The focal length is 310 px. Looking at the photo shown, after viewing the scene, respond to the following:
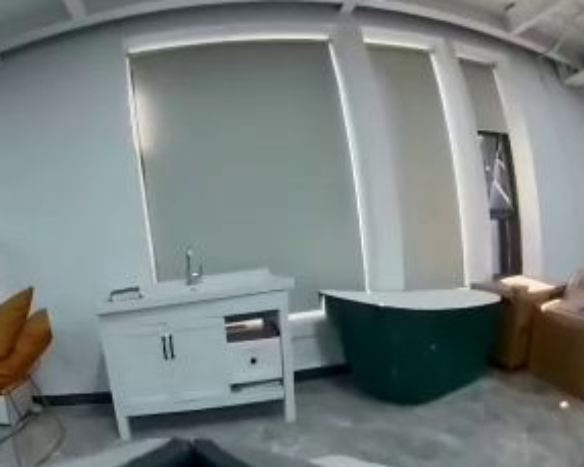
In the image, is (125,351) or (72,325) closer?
(125,351)

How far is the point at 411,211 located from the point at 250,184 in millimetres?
1159

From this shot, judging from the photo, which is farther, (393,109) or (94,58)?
(393,109)

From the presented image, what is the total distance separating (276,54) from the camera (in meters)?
2.126

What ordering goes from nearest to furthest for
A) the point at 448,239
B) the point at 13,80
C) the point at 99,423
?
the point at 99,423
the point at 13,80
the point at 448,239

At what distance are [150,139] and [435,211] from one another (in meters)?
2.062

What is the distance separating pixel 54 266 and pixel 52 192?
1.582ft

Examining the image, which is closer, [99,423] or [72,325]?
[99,423]

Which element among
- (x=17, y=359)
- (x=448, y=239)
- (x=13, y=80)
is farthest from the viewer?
(x=448, y=239)

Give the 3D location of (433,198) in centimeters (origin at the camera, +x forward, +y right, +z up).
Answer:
(238.4, 105.3, 27.1)

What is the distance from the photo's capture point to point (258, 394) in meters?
1.415

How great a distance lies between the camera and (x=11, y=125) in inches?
59.93

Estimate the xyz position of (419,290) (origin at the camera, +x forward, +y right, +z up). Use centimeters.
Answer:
(230.0, 94.1, -38.7)

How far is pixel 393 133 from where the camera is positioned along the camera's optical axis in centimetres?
230.8

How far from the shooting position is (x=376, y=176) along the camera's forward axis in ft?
7.139

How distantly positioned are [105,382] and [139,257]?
2.877 ft

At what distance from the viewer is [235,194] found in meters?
1.989

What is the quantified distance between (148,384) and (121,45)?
83.45 inches

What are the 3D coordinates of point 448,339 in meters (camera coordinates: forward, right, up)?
(1.551, 0.823, -0.504)

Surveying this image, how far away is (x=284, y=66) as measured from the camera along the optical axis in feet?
7.007

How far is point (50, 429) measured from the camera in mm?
1215

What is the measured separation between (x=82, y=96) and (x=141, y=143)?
1.684 ft

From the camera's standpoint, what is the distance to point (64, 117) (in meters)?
1.632
